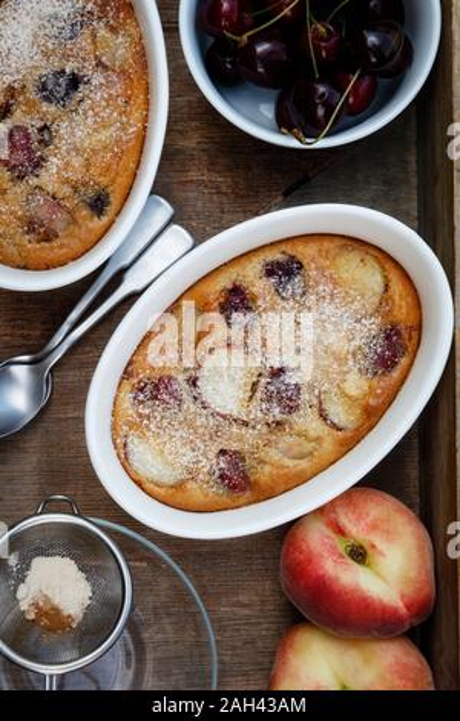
Query: How far from the camera would you say the whole peach near x=347, y=663 is?
A) 1390 millimeters B) 675 millimeters
Result: B) 675 millimeters
Query: What's the 3D distance the red cherry near x=266, y=59 to the baked golden crust near x=267, y=395?
A) 525 millimeters B) 148 millimeters C) 279 millimeters D) 987 millimeters
Result: B) 148 millimeters
Query: How far is the spoon handle near x=118, y=261 from me, looking through this camera?
A) 679 millimeters B) 452 millimeters
Result: A) 679 millimeters
Query: Estimate the camera's range to the white ceramic bowl near x=353, y=459.
A) 88 millimeters B) 334 millimeters C) 171 millimeters D) 652 millimeters
Result: D) 652 millimeters
